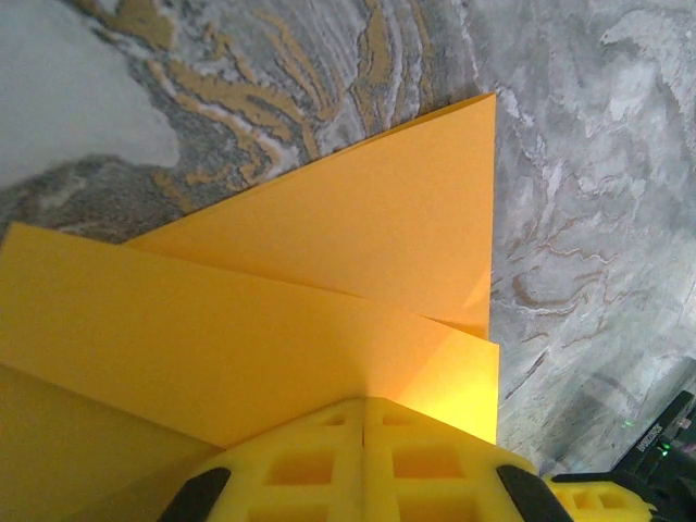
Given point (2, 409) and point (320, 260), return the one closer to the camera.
point (2, 409)
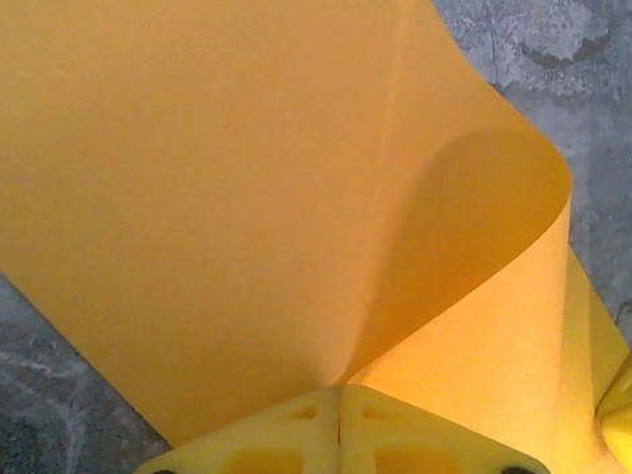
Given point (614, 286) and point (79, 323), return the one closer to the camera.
point (79, 323)
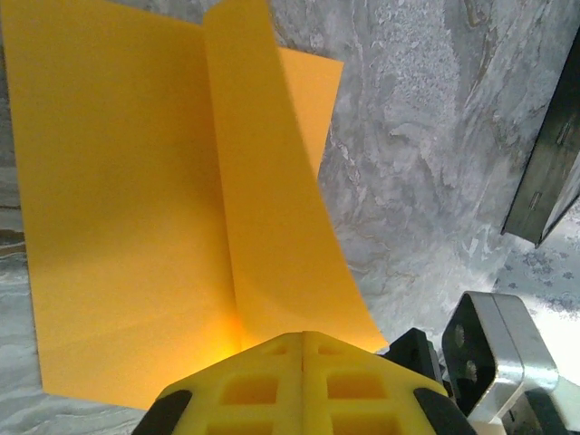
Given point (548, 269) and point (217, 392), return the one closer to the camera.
point (217, 392)
